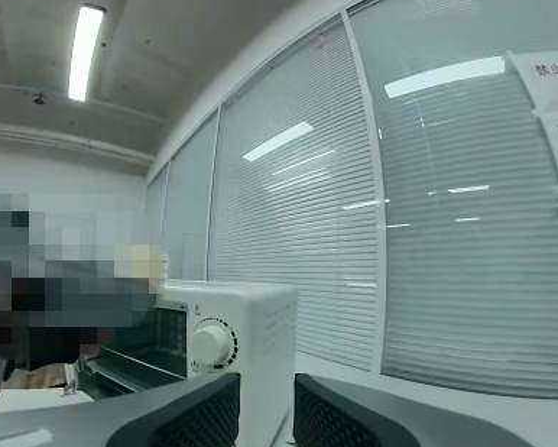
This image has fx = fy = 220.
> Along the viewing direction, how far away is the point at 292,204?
93.2cm
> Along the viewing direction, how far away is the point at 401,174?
65.0cm
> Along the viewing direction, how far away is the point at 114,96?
265.2cm
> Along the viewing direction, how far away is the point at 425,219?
57.4cm
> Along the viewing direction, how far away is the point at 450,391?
36.9cm
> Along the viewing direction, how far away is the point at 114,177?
289.9cm
